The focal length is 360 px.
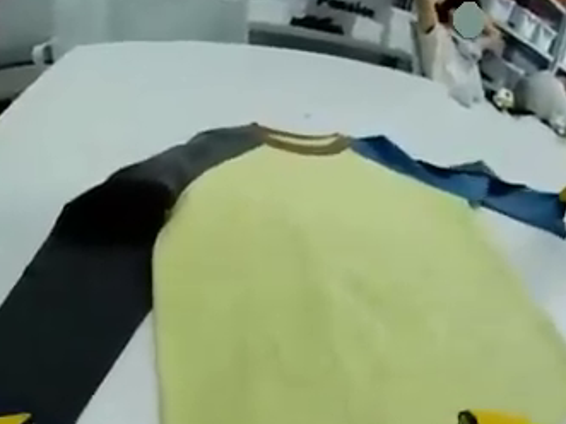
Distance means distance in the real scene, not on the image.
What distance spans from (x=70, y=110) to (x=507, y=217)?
2.115ft

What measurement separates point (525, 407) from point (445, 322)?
101 millimetres

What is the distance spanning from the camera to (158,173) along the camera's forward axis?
0.26 m

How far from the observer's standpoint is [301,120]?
540 millimetres

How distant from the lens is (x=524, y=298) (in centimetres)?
30.6

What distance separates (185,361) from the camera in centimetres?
19.2

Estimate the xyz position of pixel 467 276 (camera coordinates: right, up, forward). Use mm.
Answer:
(178, -55, 312)

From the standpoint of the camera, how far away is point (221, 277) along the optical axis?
249 millimetres

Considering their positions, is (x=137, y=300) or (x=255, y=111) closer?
(x=137, y=300)

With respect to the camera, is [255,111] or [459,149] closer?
[255,111]

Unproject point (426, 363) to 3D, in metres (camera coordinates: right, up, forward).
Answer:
(0.103, -0.101, 0.224)

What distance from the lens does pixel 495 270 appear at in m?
0.33

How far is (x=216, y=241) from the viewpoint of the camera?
0.28 m

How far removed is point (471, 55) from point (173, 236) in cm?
162.0

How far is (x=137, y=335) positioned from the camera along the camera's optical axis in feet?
0.66

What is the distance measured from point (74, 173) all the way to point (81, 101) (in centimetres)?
23.4

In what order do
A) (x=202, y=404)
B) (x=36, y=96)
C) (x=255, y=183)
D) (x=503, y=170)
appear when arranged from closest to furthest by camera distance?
(x=202, y=404) → (x=255, y=183) → (x=36, y=96) → (x=503, y=170)
